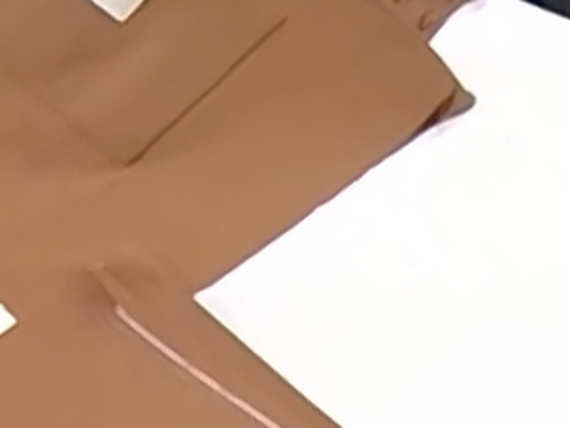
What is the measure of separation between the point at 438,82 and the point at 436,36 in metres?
0.068

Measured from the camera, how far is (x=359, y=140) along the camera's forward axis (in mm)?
548

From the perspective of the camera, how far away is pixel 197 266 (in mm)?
502

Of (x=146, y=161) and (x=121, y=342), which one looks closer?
(x=121, y=342)

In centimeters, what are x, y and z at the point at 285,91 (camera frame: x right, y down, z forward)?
(0.1, -5.9, 56.5)

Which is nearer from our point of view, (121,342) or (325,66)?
(121,342)

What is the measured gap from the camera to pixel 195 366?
459 mm

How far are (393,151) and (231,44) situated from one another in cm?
9.8

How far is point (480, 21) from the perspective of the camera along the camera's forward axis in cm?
64.4

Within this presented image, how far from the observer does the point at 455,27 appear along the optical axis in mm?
637

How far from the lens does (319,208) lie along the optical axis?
52.9 centimetres

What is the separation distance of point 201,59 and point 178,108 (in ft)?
0.091

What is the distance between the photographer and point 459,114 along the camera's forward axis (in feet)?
1.873

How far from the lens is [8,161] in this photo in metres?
0.561

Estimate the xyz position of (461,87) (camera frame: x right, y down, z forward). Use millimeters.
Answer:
(87, -62, 568)

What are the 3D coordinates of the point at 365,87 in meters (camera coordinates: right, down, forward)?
(0.039, -0.062, 0.568)

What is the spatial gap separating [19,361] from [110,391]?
0.144 feet

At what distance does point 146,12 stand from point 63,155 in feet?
0.285

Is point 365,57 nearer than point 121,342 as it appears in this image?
No

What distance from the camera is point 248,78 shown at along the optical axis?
0.570m

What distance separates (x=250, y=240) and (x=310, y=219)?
3.1 centimetres
